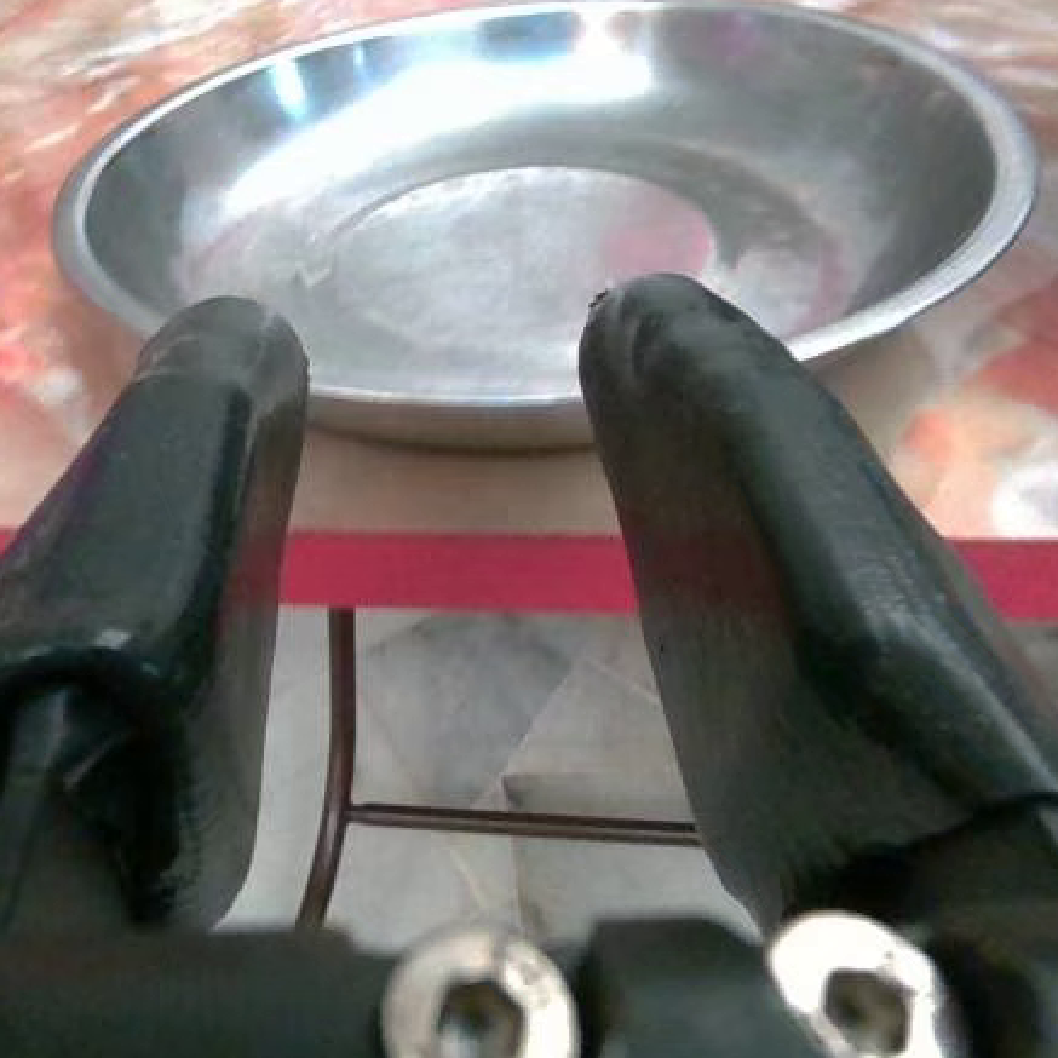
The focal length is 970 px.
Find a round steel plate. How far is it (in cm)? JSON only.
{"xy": [553, 192], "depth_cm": 24.9}
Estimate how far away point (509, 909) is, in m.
0.815
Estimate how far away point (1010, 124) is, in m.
0.194
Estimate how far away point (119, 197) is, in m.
0.221
